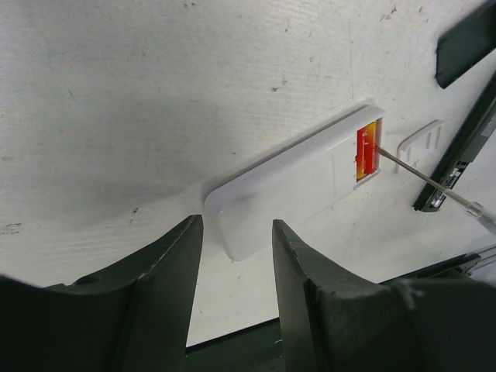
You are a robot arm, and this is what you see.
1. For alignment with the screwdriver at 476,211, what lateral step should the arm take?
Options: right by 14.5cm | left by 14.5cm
right by 14.5cm
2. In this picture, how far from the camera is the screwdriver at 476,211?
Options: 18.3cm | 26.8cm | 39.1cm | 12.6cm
18.3cm
